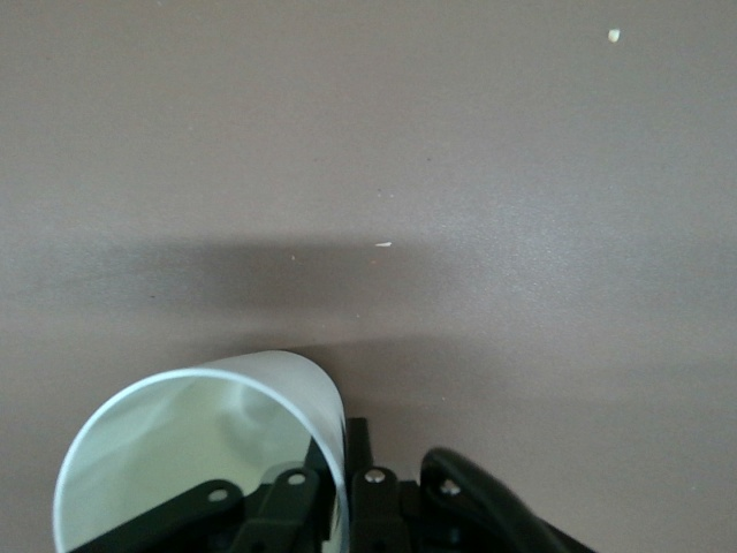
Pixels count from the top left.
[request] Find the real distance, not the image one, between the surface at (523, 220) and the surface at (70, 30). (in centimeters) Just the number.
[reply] 21.2
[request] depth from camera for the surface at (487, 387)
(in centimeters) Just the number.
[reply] 18.7
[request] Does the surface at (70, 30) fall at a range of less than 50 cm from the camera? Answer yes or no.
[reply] yes
